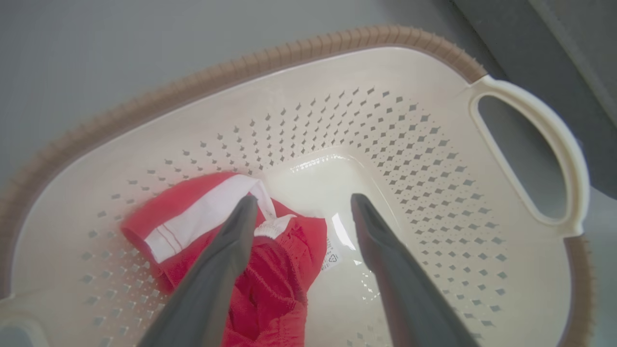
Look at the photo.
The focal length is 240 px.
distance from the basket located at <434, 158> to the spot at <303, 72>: 124 mm
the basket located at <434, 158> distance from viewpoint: 193 mm
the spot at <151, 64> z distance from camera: 292 mm
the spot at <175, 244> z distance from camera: 188 mm
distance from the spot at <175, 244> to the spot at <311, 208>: 139 mm
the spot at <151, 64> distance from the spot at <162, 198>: 212 mm
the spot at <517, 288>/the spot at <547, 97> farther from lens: the spot at <547, 97>
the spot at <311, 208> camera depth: 269 mm
